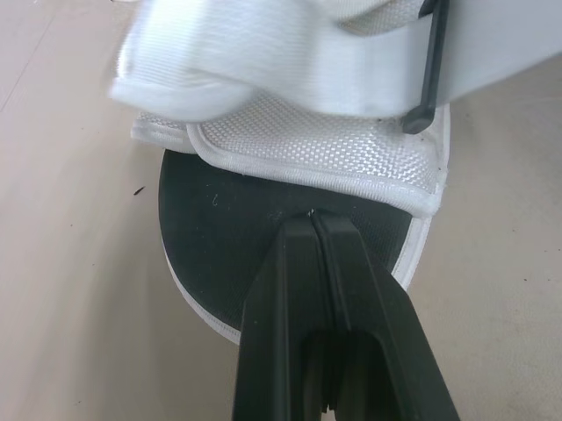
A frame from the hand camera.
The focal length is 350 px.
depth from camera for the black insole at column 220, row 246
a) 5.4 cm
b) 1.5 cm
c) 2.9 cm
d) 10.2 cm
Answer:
d
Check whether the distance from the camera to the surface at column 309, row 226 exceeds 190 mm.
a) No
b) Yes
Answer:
a
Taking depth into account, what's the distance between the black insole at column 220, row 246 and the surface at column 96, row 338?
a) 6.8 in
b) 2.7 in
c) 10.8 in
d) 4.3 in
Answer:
b
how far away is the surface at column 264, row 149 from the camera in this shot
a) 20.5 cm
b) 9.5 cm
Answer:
b
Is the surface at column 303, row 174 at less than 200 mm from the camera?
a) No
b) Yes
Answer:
b
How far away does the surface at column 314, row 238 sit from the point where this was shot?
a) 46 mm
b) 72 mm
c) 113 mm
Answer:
b
